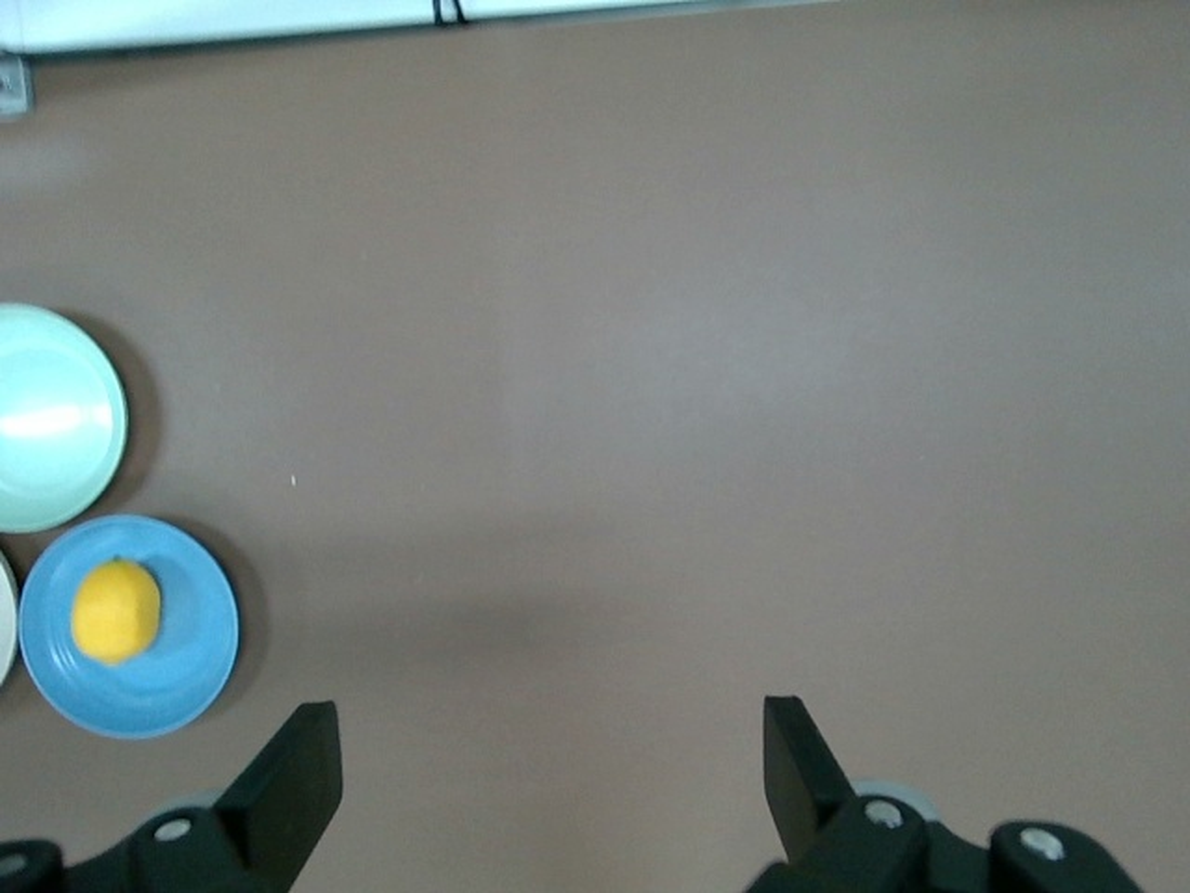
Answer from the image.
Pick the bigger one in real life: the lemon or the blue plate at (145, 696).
blue plate

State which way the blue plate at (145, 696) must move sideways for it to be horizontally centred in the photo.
right

